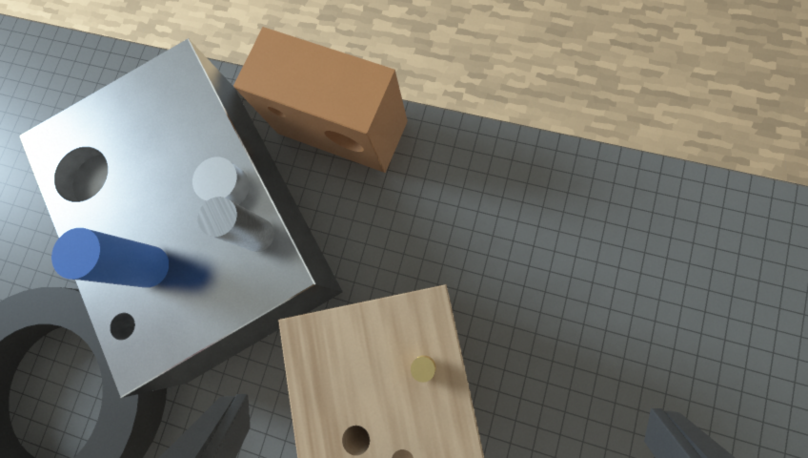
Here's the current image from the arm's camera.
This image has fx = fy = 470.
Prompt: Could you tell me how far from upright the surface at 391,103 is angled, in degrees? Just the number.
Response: 0

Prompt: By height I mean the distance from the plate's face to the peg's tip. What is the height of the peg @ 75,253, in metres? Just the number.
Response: 0.04

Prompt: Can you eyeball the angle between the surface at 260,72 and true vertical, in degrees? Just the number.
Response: 90

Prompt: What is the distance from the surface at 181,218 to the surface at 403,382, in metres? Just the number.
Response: 0.13

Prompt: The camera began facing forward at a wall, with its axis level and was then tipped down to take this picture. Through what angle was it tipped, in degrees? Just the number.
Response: 77

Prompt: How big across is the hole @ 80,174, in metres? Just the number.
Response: 0.03

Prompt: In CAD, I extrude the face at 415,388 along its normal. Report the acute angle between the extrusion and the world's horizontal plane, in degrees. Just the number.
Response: 90

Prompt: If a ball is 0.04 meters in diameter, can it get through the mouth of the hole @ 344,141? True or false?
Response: False

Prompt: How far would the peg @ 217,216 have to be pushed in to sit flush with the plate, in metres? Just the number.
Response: 0.04

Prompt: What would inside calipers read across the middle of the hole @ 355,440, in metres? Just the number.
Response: 0.01

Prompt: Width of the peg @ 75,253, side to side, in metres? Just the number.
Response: 0.02

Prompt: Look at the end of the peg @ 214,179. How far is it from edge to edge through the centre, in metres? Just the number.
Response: 0.02

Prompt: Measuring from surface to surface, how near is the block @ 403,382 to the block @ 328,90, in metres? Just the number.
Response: 0.08

